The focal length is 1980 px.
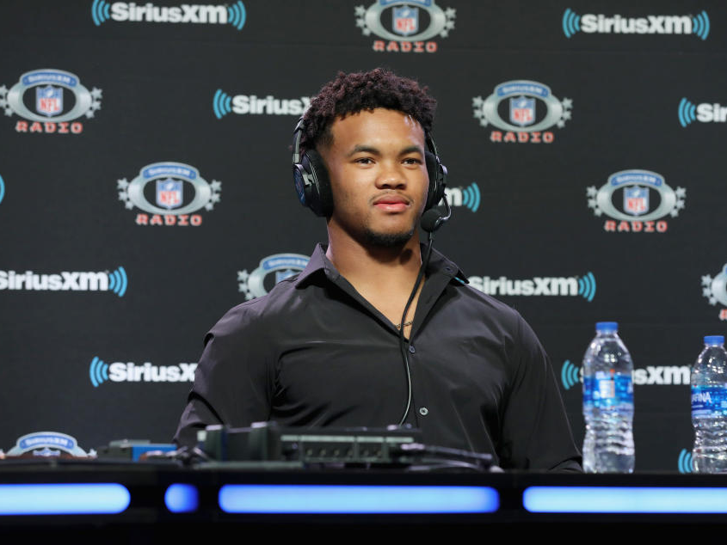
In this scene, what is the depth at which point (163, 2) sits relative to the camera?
7805 mm

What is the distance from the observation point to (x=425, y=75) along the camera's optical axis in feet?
26.1

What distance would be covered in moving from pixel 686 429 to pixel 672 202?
936 millimetres

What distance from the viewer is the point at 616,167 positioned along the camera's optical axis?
7967 millimetres

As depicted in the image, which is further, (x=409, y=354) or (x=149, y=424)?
(x=149, y=424)

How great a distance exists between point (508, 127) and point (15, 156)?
195cm

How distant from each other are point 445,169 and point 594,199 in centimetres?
284

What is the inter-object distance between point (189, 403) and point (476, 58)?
3.65 m

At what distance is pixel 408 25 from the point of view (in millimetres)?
7960

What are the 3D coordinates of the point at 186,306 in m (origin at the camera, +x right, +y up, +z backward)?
(-0.68, -0.13, -7.62)

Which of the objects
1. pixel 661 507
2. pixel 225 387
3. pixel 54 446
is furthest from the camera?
pixel 54 446

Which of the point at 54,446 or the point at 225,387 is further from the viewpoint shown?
the point at 54,446

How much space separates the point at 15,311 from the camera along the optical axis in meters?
7.48

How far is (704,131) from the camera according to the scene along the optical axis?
805 cm

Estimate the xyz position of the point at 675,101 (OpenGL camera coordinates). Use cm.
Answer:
(127, 70, -806)

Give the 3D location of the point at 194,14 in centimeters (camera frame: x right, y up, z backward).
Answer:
(-67, 102, -784)

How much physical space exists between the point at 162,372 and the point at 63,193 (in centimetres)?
80

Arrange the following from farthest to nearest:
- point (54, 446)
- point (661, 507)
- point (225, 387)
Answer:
point (54, 446) → point (225, 387) → point (661, 507)

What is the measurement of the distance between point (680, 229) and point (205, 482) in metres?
5.66

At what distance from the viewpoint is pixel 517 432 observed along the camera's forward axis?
4818 mm

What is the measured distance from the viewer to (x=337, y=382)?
4567 mm

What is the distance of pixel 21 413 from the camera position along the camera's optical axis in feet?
24.3

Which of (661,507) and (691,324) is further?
(691,324)
